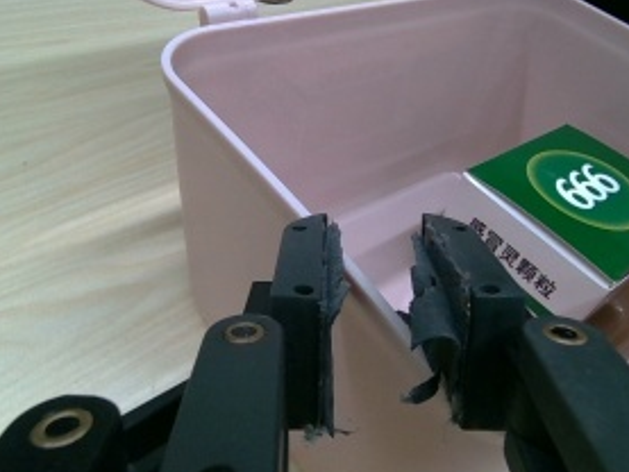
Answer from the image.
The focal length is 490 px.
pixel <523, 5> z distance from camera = 25.7 cm
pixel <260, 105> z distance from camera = 20.2 cm
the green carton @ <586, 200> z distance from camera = 20.7 cm
